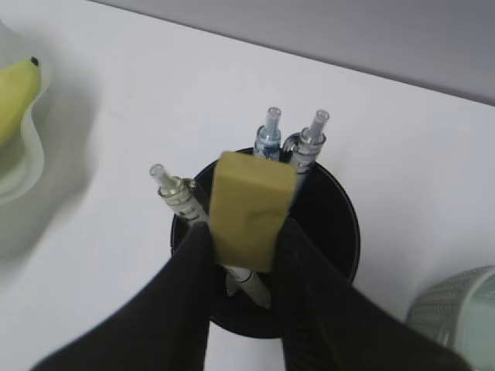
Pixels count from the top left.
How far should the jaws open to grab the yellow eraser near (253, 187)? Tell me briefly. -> I'd put it at 0.8 inches.
